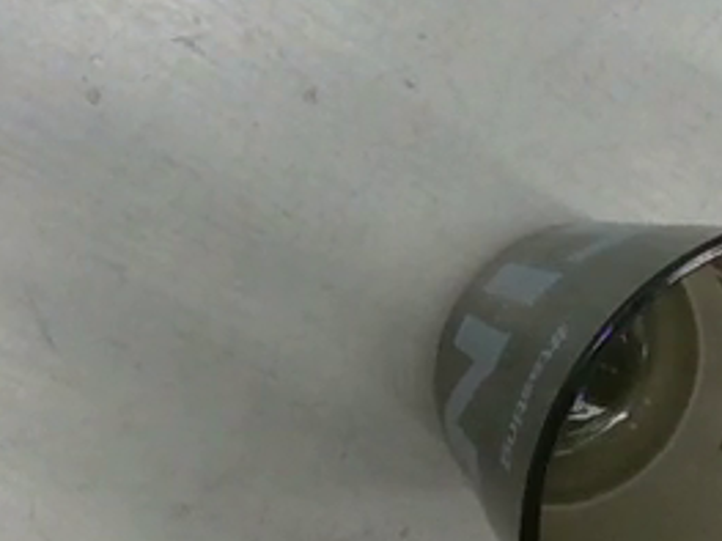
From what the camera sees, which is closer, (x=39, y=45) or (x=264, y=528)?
(x=39, y=45)

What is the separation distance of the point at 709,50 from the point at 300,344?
4.40 inches

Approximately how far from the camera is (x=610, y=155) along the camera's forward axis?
239mm

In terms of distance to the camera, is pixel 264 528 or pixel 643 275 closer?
pixel 643 275

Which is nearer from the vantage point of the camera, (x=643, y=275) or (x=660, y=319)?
(x=643, y=275)

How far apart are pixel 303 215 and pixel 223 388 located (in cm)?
3.9

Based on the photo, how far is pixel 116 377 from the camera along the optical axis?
225mm

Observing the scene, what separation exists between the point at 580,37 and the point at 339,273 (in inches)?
2.83

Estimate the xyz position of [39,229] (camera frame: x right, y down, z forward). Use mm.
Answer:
(-59, -7, 218)

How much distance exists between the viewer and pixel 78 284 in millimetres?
221

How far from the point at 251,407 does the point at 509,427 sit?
0.279ft

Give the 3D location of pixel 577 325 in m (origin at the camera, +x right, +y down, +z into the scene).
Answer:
(0.031, 0.008, 0.155)

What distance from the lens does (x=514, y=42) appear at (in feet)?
0.76

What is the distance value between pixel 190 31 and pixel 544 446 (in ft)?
0.38

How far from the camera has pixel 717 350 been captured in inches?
9.28

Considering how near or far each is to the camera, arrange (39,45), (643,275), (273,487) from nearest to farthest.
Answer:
1. (643,275)
2. (39,45)
3. (273,487)

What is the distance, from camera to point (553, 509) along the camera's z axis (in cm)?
24.0

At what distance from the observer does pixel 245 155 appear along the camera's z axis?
0.732 ft

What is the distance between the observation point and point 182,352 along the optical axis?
8.93 inches

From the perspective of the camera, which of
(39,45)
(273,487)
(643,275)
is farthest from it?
(273,487)

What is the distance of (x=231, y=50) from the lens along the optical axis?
219 millimetres

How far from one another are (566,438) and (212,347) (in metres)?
0.08

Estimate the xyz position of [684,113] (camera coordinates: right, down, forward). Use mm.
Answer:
(73, -36, 241)
